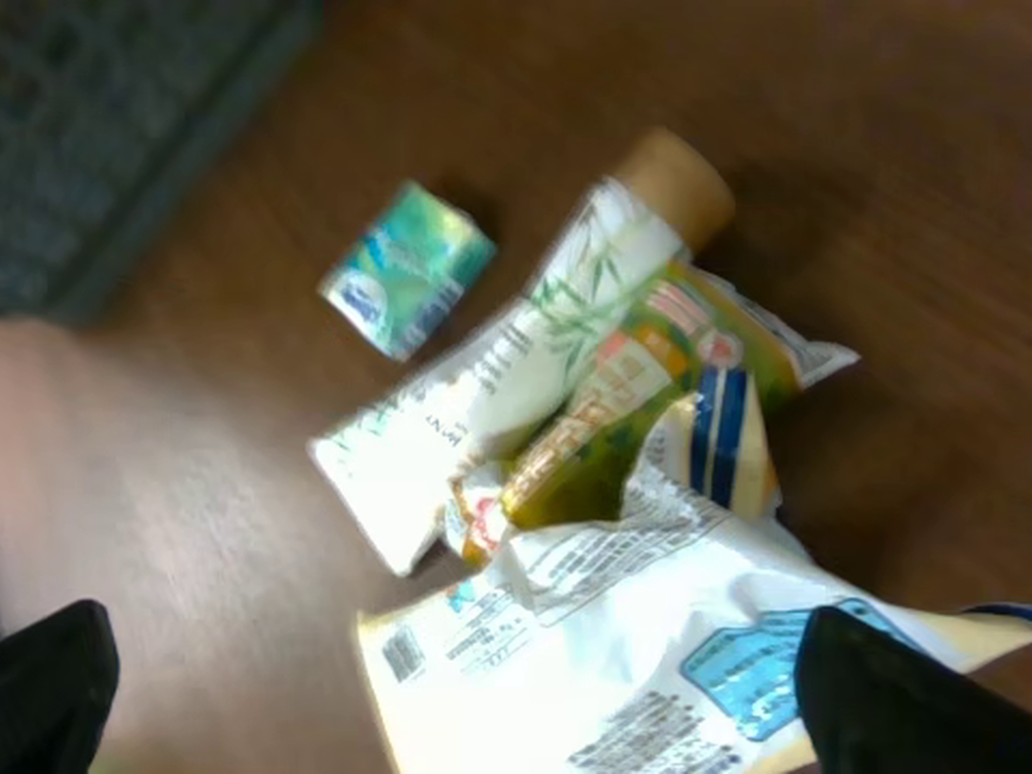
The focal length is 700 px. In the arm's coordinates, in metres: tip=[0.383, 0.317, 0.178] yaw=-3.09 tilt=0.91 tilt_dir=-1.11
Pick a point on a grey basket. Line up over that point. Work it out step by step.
Grey basket: pixel (3, 127)
Going straight down, the gripper lands at: (650, 653)
Offset right in the image ≈ -0.333 m
Offset up in the image ≈ 0.283 m
Image right, in the arm's axes = (cos(yaw), sin(yaw)) = (cos(-3.09), sin(-3.09)) = (-0.999, -0.052)
Image up, in the arm's axes = (-sin(yaw), cos(yaw)) = (0.052, -0.999)
Move = offset right × image right + offset up × image up = -0.333 × (-0.999, -0.052) + 0.283 × (0.052, -0.999) = (0.347, -0.265) m
New position = tip + move = (0.383, 0.317) + (0.347, -0.265) = (0.730, 0.052) m
Distance to move = √(0.347² + (-0.265)²) = 0.437 m
Lined up to begin with (within 0.02 m)? 0.437 ≥ 0.02, so no
